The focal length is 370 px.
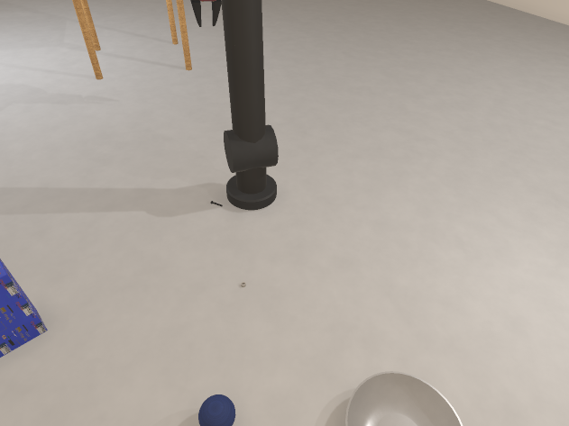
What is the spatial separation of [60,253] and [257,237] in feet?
1.472

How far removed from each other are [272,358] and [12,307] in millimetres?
453

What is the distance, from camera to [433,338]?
0.718m

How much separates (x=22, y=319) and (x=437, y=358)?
2.462 ft

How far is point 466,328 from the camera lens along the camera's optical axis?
73.7 centimetres

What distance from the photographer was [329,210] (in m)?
0.991

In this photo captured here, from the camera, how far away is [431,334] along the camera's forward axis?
72.4 centimetres

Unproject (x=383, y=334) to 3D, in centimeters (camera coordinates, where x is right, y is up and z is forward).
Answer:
(19.3, -23.7, 72.0)

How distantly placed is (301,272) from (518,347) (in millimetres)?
447

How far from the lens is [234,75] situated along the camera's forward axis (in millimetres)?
791

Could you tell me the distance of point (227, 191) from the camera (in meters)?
0.985

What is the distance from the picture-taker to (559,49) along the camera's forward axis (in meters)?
2.116

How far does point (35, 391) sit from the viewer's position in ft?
2.037

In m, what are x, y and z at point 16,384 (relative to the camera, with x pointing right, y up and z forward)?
(-0.452, -0.289, 0.629)

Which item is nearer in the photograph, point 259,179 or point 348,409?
point 348,409
